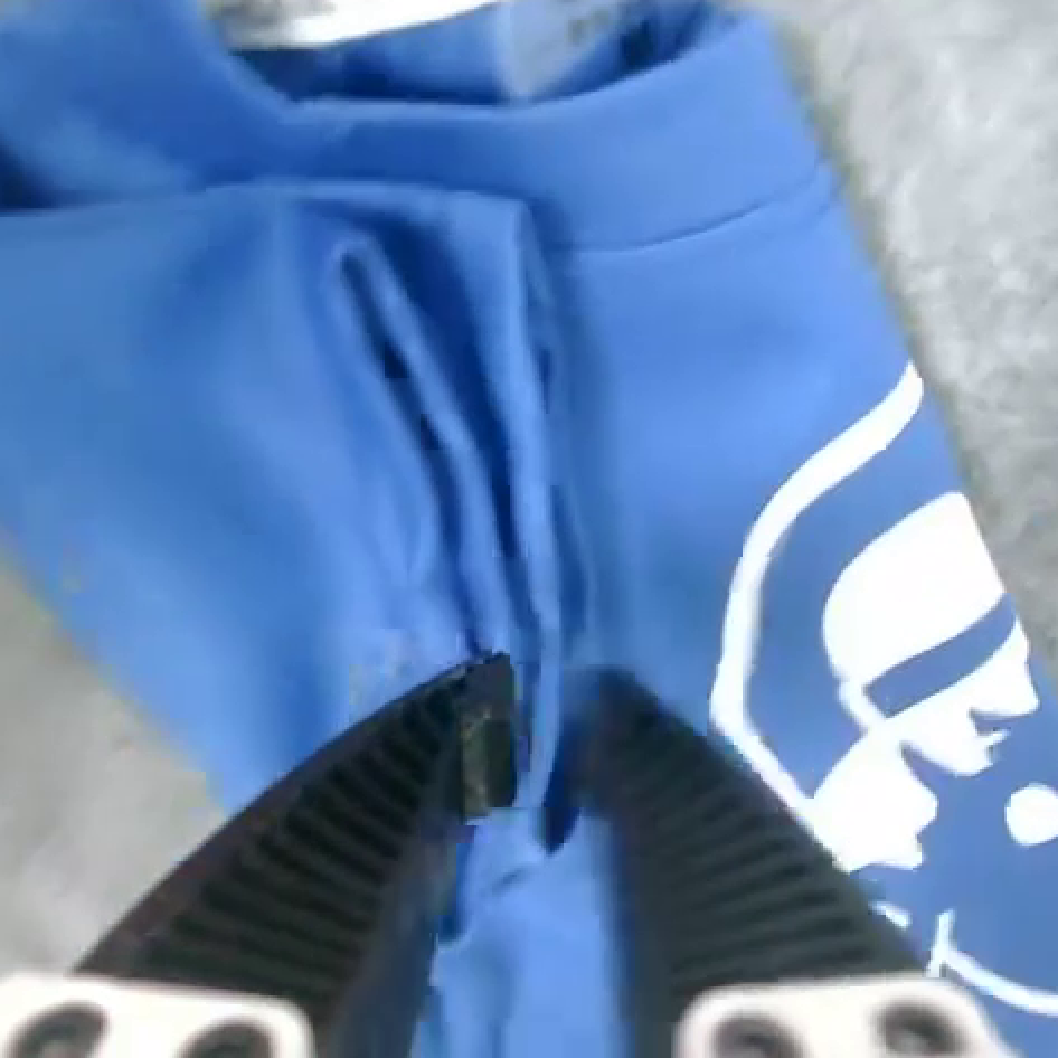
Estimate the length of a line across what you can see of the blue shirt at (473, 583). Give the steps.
Physical size ≈ 12.9 cm
Opposite edges: (171, 716), (923, 387)
Apparent size = √((923 - 171)² + (716 - 387)²) = 821 px
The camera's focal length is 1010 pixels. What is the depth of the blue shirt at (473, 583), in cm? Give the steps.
Depth = focal length × physical size / apparent size = 1010 × 12.9 / 821 = 15.9 cm
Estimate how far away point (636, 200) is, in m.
0.139
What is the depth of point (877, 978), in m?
0.080
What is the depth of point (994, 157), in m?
0.153
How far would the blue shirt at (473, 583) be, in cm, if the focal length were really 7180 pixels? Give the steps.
Depth = focal length × physical size / apparent size = 7180 × 12.9 / 821 = 112.8 cm
